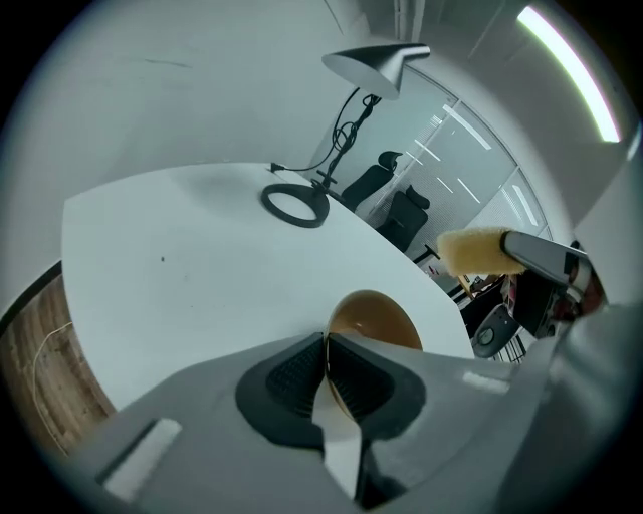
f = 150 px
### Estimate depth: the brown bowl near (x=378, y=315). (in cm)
That's 15.1 centimeters.

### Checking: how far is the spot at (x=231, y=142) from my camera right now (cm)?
95.3 centimeters.

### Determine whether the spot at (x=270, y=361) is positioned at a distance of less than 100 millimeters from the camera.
yes

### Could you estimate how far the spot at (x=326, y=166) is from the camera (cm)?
Somewhere near 183.0 centimeters.

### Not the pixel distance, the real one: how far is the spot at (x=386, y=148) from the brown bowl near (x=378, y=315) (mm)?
Close to 2012 millimeters.

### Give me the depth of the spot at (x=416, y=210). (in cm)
145.1 centimeters.

